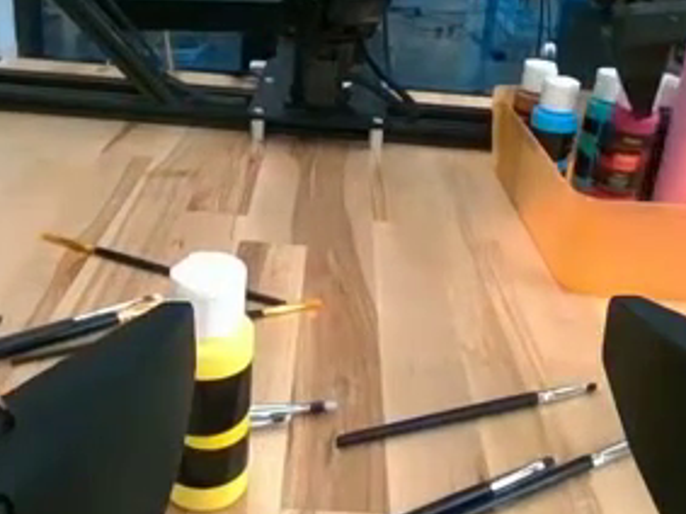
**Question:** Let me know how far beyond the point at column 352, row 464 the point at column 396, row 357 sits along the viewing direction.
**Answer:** Looks like 7cm.

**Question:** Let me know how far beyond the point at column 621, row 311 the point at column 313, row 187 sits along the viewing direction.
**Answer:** Looks like 51cm.

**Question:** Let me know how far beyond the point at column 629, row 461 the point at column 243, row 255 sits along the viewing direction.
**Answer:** Looks like 14cm.

